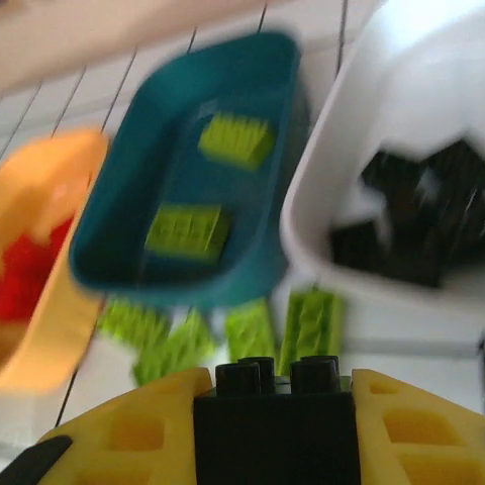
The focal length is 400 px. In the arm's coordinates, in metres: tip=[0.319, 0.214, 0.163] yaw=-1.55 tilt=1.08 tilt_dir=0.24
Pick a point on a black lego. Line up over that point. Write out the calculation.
Black lego: at (275, 440)
Where the gripper would land: (276, 394)
Offset right in the image ~ 0.010 m
Offset up in the image ~ -0.013 m
Image right, in the arm's axes = (cos(yaw), sin(yaw)) = (cos(-1.55), sin(-1.55)) = (0.021, -1.000)
Image up, in the arm's axes = (-sin(yaw), cos(yaw)) = (1.000, 0.021)
Move = offset right * image right + offset up * image up = 0.010 * (0.021, -1.000) + (-0.013) * (1.000, 0.021) = (-0.013, -0.010) m
Target = tip + move = (0.319, 0.214) + (-0.013, -0.010) = (0.306, 0.204) m
Distance to move = sqrt((-0.013)**2 + (-0.010)**2) = 0.016 m
Lined up to begin with (within 0.02 m)? 0.016 < 0.02, so yes
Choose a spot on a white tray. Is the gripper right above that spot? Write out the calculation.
White tray: at (429, 101)
Where the gripper would land: (276, 394)
Offset right in the image ~ 0.075 m
Offset up in the image ~ 0.237 m
Image right, in the arm's axes = (cos(yaw), sin(yaw)) = (cos(-1.55), sin(-1.55)) = (0.021, -1.000)
Image up, in the arm's axes = (-sin(yaw), cos(yaw)) = (1.000, 0.021)
Move = offset right * image right + offset up * image up = 0.075 * (0.021, -1.000) + 0.237 * (1.000, 0.021) = (0.239, -0.070) m
Target = tip + move = (0.319, 0.214) + (0.239, -0.070) = (0.558, 0.144) m
Distance to move = sqrt(0.239**2 + (-0.070)**2) = 0.249 m
Lined up (within 0.02 m)? 0.249 >= 0.02, so no
